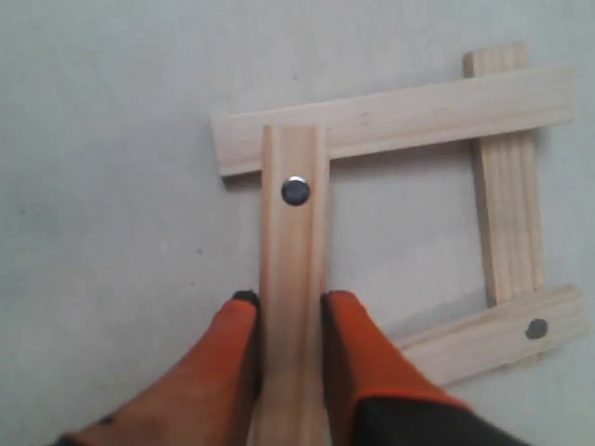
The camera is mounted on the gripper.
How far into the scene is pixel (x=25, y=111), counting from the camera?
It's roughly 13.1 centimeters from the lens.
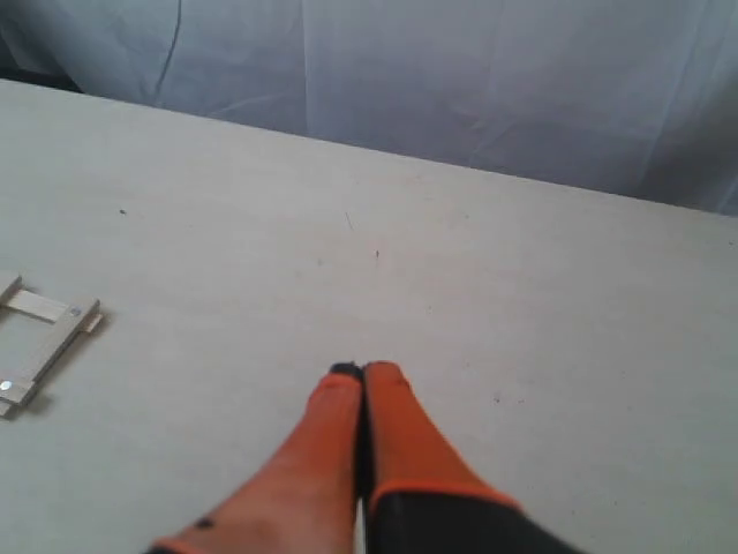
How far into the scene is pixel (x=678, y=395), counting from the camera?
It's roughly 47.3 centimeters from the lens.
